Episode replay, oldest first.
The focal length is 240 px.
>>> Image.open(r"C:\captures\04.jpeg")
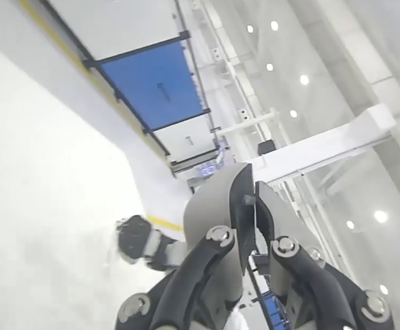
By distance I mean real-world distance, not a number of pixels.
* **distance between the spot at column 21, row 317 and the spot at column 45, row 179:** 193mm
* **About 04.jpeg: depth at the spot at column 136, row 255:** 298mm
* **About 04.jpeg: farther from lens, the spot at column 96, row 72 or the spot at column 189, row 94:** the spot at column 189, row 94
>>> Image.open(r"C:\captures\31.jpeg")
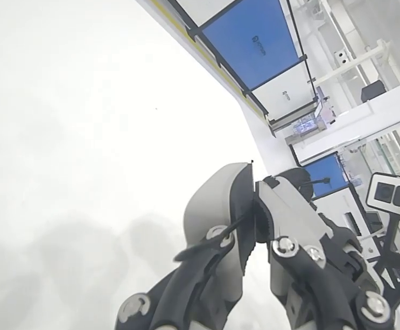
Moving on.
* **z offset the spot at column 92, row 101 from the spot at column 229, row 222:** 148mm
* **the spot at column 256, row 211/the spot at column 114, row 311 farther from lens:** the spot at column 114, row 311
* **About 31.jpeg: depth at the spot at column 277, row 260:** 81mm
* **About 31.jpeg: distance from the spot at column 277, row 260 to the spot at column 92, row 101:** 224mm
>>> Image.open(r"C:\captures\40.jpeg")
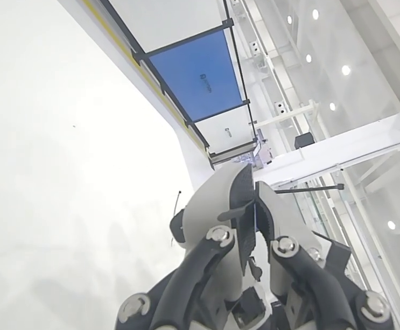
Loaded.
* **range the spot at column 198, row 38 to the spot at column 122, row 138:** 1798mm
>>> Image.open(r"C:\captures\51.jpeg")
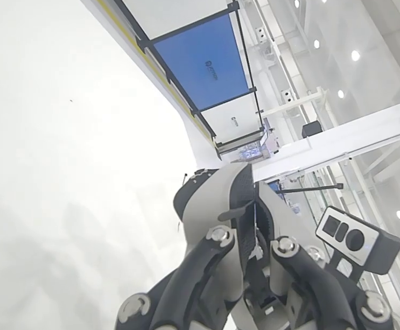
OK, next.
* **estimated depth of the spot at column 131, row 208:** 332mm
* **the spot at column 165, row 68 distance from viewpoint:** 2198mm
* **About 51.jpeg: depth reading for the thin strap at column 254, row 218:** 118mm
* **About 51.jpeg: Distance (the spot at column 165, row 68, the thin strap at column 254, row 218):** 2266mm
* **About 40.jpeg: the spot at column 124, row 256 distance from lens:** 320mm
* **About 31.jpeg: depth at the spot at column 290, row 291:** 78mm
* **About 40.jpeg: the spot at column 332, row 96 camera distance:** 4356mm
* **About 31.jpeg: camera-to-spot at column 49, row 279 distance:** 161mm
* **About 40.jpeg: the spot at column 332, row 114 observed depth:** 4402mm
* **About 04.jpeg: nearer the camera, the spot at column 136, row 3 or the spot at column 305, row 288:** the spot at column 305, row 288
